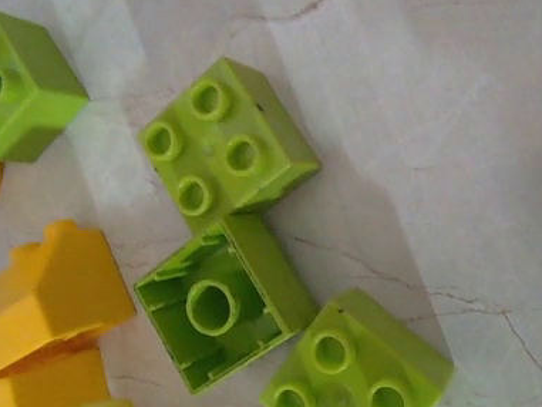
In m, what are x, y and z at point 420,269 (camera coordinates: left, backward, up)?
(-0.036, -0.132, -0.016)

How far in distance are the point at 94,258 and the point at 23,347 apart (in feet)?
0.103

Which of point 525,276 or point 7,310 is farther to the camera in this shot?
point 7,310

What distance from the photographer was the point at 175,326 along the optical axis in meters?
0.140

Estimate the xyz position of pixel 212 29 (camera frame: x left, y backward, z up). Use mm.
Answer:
(16, -157, 48)

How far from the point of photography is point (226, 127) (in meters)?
0.133

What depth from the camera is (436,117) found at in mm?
130

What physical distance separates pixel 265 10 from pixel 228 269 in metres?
0.069

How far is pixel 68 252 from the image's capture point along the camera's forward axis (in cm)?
16.2

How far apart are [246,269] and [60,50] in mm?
103

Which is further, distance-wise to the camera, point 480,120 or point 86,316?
point 86,316

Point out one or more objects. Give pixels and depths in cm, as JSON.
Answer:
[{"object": "upturned green brick", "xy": [222, 306], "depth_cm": 13.9}]

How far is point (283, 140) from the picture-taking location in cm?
13.2

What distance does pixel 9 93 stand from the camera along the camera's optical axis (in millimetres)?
160

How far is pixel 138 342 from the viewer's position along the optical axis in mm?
171

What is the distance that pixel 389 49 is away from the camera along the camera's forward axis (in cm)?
13.4

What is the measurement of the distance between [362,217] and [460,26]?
51 millimetres

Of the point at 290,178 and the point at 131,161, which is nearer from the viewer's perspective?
the point at 290,178
